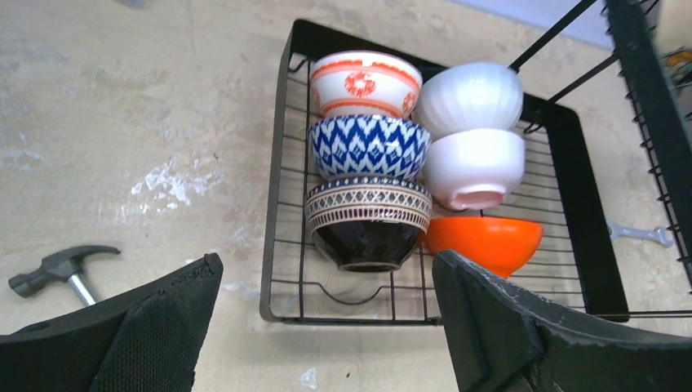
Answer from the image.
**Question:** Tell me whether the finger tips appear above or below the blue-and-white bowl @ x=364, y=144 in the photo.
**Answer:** below

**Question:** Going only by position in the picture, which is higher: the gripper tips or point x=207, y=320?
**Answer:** the gripper tips

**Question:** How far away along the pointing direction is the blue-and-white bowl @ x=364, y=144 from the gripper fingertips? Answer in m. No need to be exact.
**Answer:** about 0.14m

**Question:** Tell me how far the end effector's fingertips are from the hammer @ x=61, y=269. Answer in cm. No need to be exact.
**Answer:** about 23cm

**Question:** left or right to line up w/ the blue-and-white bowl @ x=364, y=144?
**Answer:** right

